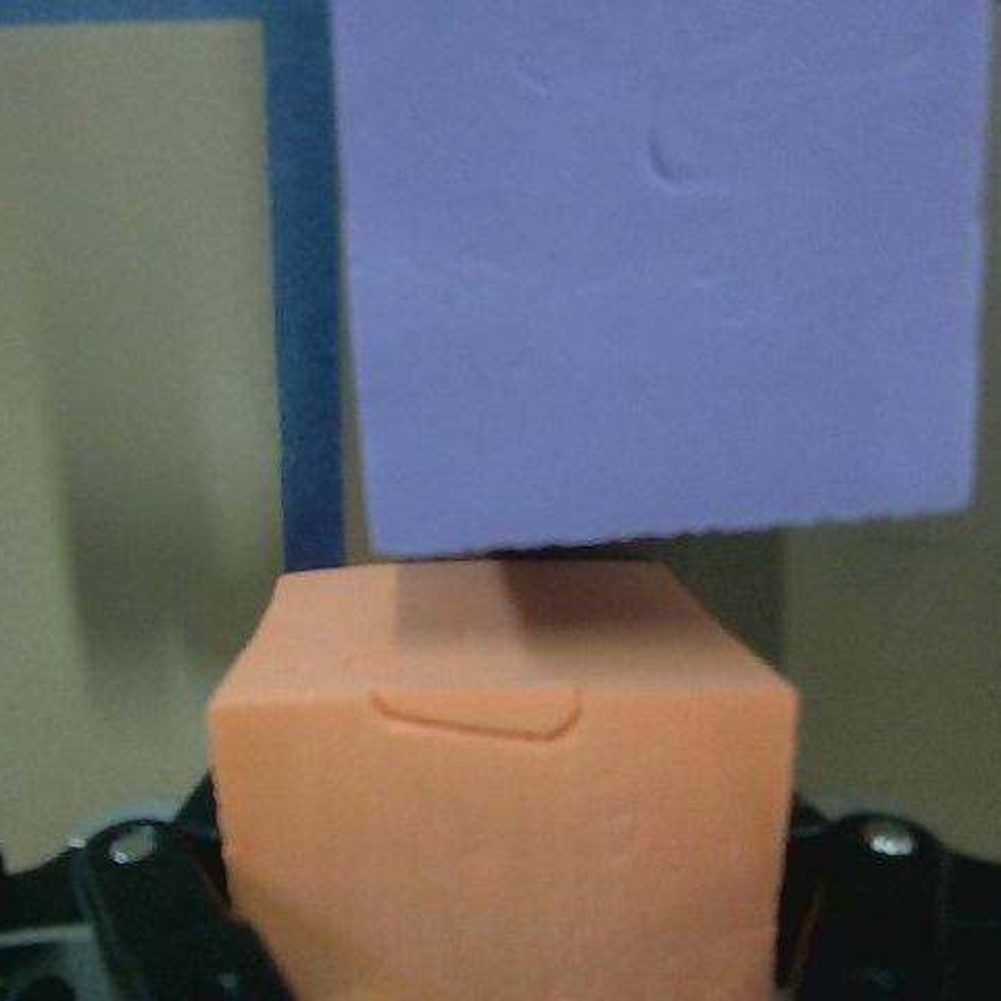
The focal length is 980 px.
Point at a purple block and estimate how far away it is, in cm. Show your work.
Location: (660, 270)
Endpoints: (349, 278), (981, 278)
Span in the image = 981 - 349 = 632 px
Physical span ≈ 5.8 cm
Distance from the camera = focal length * physical span / span in the image = 980 * 5.8 / 632 = 9.0 cm
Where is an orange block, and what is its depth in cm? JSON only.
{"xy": [503, 803], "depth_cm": 10.4}
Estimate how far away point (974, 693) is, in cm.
16.2
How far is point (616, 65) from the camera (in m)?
0.09
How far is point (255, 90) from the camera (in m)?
0.15
